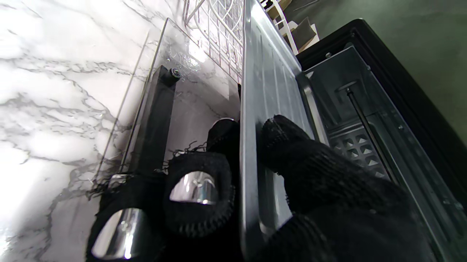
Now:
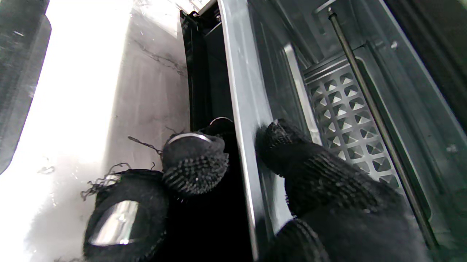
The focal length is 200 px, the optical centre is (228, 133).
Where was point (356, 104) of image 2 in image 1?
[371, 160]
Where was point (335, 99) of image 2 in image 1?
[353, 154]
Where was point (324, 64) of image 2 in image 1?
[342, 125]
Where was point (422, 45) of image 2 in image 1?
[417, 133]
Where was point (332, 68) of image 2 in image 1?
[349, 129]
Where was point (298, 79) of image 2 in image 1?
[322, 137]
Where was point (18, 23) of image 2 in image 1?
[164, 99]
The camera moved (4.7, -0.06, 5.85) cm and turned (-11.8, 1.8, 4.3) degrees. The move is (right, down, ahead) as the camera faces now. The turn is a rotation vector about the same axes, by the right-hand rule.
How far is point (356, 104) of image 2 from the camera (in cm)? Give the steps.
Match in image 1: (371, 160)
Lens distortion: small
With the camera's turn undone = (371, 160) rotated by (11.8, -1.8, -4.3) degrees = (362, 108)
Parallax in x = 362 - 356 = 6 px, too small to triangulate
Estimated depth ≈ 26.0 cm
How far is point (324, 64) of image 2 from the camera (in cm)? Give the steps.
Match in image 1: (342, 125)
Lens distortion: small
With the camera's turn undone = (342, 125) rotated by (11.8, -1.8, -4.3) degrees = (335, 75)
Parallax in x = 335 - 324 = 11 px
Pixels from centre = 335 - 228 = 107 px
Depth = (focal length · move right - pixels from centre · move ahead) / parallax = (200 · 4.7 - 107 · 5.85) / 11 = (940 - 625.95) / 11 = 314.05 / 11 = 28.6 cm
